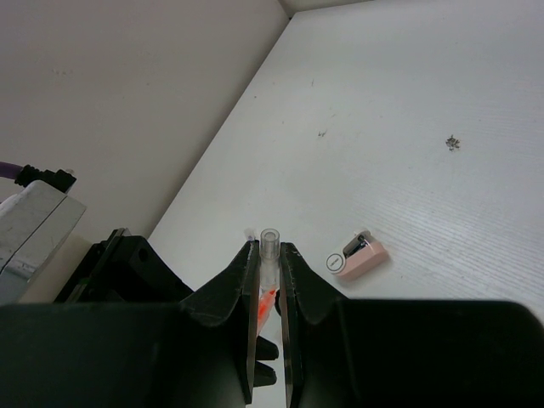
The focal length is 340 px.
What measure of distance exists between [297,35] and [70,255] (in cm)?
69.1

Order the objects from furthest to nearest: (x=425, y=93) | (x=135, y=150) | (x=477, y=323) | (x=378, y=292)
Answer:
(x=135, y=150) → (x=425, y=93) → (x=378, y=292) → (x=477, y=323)

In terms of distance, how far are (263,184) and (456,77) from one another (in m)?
0.32

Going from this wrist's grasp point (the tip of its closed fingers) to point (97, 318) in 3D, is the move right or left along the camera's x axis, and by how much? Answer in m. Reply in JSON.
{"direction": "left", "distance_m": 0.017}

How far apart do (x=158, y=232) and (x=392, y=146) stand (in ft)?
1.61

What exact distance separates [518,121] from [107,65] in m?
0.61

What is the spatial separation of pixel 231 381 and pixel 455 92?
1.524ft

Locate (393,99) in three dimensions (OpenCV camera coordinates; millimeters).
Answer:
(178, -147, 475)

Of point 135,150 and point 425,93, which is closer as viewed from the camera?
point 425,93

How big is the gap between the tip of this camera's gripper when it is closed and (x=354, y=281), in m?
0.27

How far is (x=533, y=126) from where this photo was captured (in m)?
0.34

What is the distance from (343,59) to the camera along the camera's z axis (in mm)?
587

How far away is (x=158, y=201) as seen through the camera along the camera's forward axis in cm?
71.9

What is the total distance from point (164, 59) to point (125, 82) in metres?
0.09

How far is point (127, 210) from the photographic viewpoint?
683 millimetres

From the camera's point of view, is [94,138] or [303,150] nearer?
[303,150]

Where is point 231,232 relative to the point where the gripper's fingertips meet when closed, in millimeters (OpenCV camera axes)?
(-62, 29, 410)

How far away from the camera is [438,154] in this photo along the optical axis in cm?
39.6

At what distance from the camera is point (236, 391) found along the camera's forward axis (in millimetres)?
73

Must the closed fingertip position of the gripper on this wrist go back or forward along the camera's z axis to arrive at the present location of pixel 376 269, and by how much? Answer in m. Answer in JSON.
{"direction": "forward", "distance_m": 0.230}

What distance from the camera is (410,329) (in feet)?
0.11

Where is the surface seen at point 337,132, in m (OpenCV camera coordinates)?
(0.105, -0.108, 0.515)

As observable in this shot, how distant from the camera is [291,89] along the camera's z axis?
640 millimetres

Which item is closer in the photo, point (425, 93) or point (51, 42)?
point (425, 93)

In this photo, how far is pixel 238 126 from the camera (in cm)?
69.6

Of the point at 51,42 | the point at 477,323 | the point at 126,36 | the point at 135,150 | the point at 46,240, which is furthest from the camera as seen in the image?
the point at 135,150

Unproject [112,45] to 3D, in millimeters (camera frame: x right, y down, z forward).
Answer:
(-272, -273, 576)
